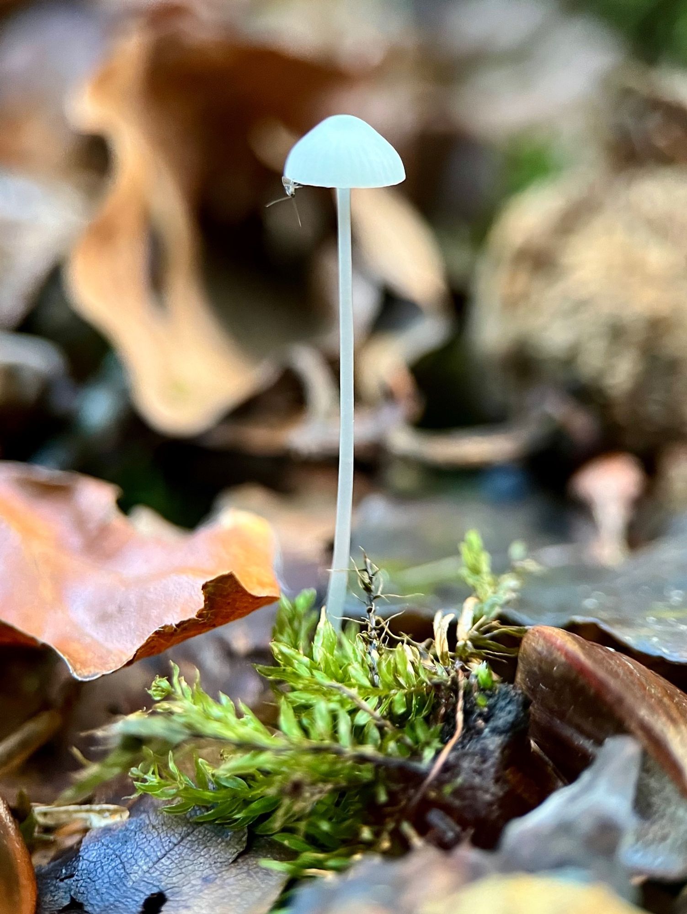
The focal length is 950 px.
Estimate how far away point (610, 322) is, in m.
0.139
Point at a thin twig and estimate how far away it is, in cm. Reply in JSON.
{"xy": [447, 747], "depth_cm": 6.7}
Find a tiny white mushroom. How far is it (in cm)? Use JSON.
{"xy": [343, 172], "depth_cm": 7.4}
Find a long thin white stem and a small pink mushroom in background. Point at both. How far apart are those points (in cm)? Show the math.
Long thin white stem: at (345, 425), depth ≈ 8.3 cm
Small pink mushroom in background: at (610, 501), depth ≈ 13.4 cm
Gap across the image ≈ 3.8 cm
Depth gap = 13.4 - 8.3 = 5.1 cm
Distance = sqrt(gap across the image^2 + depth gap^2) = sqrt(3.8^2 + 5.1^2) = 6.4 cm
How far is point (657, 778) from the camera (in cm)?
6.4
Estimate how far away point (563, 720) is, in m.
0.068
